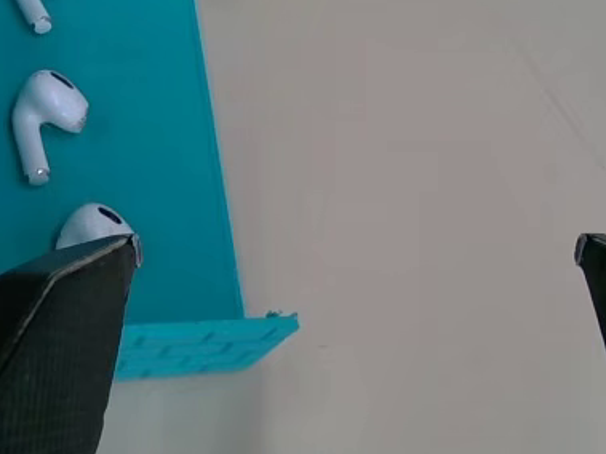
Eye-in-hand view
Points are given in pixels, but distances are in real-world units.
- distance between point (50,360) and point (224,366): 12.7 cm.
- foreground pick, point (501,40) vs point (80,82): Point (80,82).
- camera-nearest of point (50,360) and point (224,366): Point (50,360).
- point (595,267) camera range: 9.6 cm.
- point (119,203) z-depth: 21.1 cm.
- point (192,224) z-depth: 21.8 cm.
